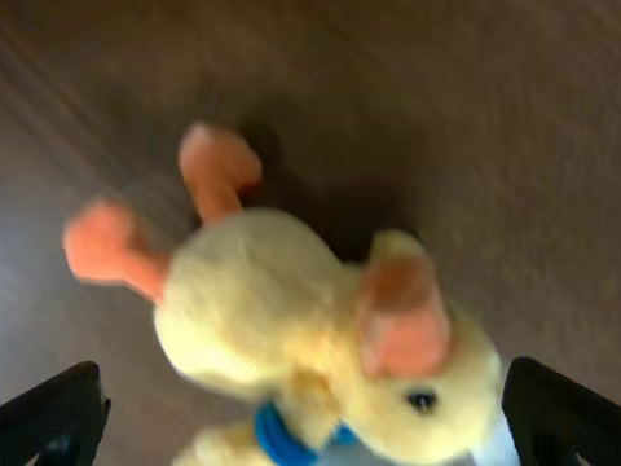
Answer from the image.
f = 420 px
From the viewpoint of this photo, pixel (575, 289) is nineteen centimetres away.
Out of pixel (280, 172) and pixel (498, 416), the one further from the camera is pixel (280, 172).
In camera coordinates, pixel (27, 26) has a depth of eighteen centimetres.
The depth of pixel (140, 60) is eighteen centimetres.
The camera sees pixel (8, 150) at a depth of nineteen centimetres.
